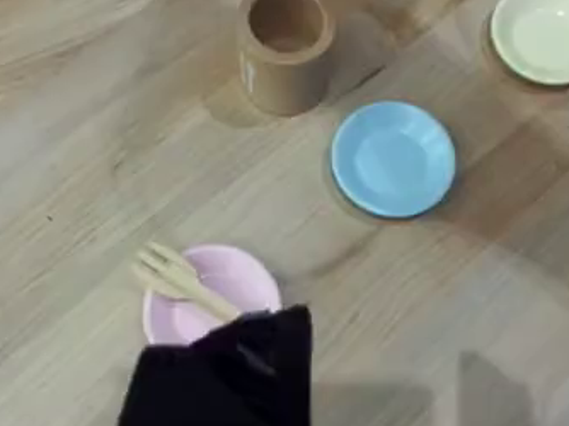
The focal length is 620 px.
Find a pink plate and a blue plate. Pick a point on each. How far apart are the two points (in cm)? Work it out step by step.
Pink plate: pixel (234, 273), depth ≈ 36.9 cm
Blue plate: pixel (392, 154), depth ≈ 40.0 cm
Offset in the image plane ≈ 12.5 cm
Depth offset = 40.0 − 36.9 = 3.1 cm
Distance = √(offset in the image plane² + depth offset²) = √(12.5² + 3.1²) = 12.9 cm
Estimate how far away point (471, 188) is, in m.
0.402
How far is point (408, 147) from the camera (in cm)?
40.2
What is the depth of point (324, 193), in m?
0.394
